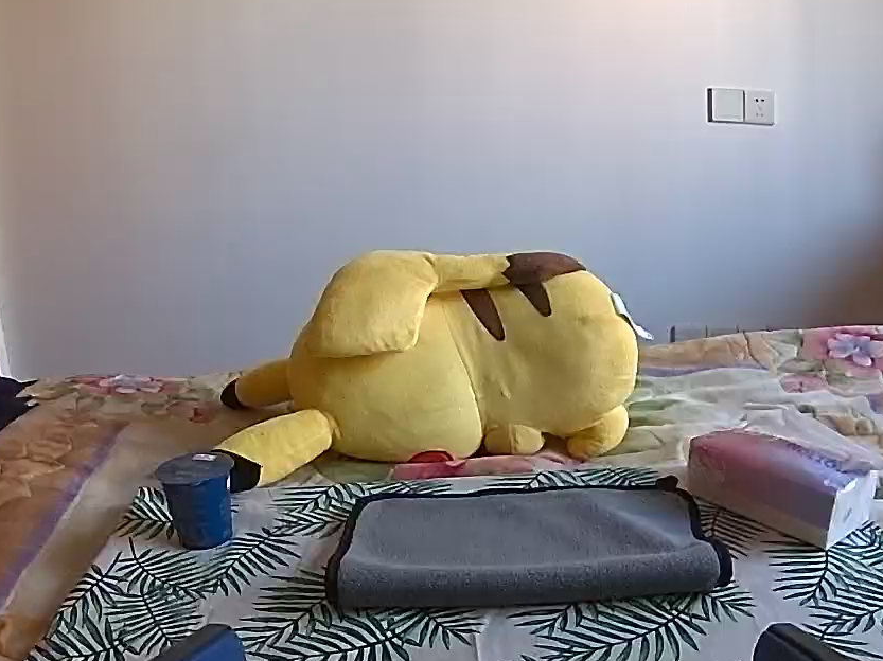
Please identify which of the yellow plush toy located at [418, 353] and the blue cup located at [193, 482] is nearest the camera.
The blue cup.
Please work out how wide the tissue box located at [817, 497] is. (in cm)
Approx. 7.5 cm.
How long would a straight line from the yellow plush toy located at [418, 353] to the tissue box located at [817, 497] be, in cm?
Approx. 42.8 cm.
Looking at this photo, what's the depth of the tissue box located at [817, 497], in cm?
Approx. 61.4 cm.
